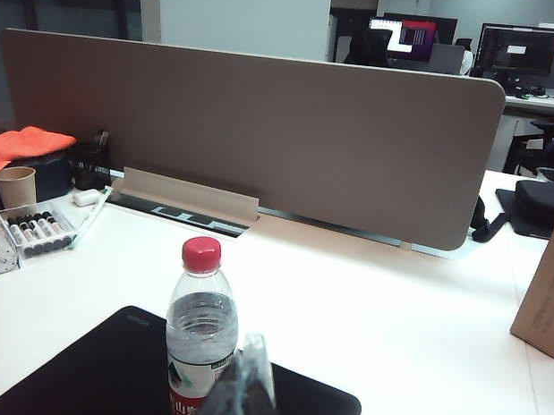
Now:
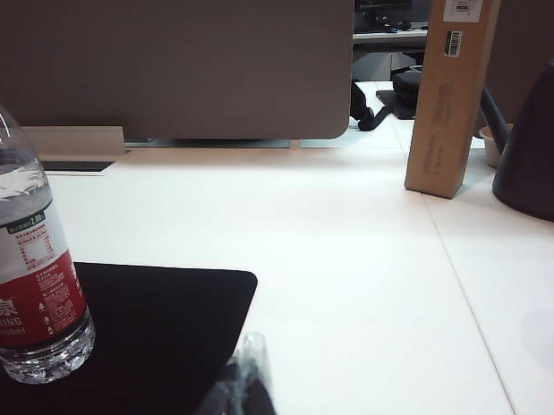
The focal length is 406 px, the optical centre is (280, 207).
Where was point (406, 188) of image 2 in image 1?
[511, 332]
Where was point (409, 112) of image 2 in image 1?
[528, 228]
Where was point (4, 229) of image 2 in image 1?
[210, 365]
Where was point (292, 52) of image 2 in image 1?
[424, 171]
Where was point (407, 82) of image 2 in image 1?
[532, 199]
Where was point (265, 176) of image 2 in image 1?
[375, 279]
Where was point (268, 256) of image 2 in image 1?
[373, 381]
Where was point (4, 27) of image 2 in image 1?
[187, 103]
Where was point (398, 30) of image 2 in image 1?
[530, 97]
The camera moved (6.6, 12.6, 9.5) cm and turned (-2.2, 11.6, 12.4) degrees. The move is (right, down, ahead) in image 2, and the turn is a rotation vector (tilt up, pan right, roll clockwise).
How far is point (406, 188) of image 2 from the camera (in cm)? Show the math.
In image 1: (511, 332)
Lens distortion: small
Corrected for the turn = (511, 332) rotated by (2.2, -11.6, -12.4) degrees = (428, 266)
Parallax in y = 266 - 188 = 78 px
Pixels from centre = 266 - 207 = 59 px
Depth = (focal length * move down - pixels from centre * move ahead) / parallax = (406 * 12.6 - 59 * 9.5) / 78 = (5115.6 - 560.5) / 78 = 4555.1 / 78 = 58.4 cm
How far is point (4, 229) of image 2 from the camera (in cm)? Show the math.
In image 1: (210, 365)
Lens distortion: small
Corrected for the turn = (210, 365) rotated by (2.2, -11.6, -12.4) degrees = (160, 375)
Parallax in x = 160 - 4 = 156 px
Pixels from centre = 160 - 280 = -120 px
Depth = (focal length * move right - pixels from centre * move ahead) / parallax = (406 * 6.6 - (-120) * 9.5) / 156 = (2679.6 - (-1140)) / 156 = 3819.6 / 156 = 24.5 cm
